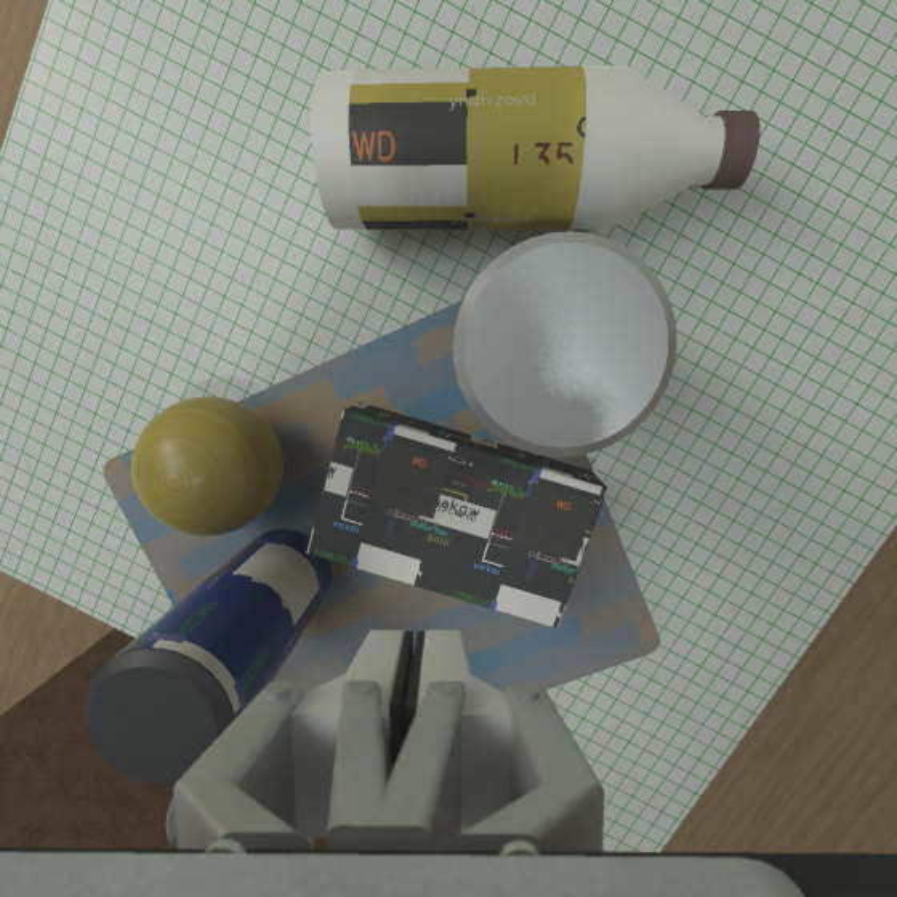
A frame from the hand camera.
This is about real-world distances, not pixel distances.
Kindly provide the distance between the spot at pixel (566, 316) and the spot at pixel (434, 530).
130 mm
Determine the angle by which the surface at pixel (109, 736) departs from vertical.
90 degrees
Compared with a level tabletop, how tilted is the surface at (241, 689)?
90 degrees
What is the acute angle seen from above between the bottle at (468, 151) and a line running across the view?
1 degree
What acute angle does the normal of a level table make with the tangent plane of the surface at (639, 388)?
90 degrees
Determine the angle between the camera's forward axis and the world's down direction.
11 degrees
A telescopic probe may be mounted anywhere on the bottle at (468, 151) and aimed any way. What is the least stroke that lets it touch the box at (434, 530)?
83 mm
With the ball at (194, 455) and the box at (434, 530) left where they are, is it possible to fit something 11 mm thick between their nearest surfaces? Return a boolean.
True
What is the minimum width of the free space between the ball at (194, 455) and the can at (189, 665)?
12 mm
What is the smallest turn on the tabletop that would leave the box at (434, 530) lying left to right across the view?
16 degrees
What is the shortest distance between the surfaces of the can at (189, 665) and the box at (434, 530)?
9 mm
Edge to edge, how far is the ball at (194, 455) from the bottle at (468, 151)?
95 mm
